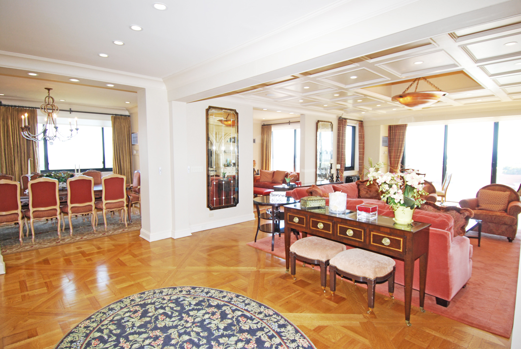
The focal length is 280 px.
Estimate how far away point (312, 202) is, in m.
3.19
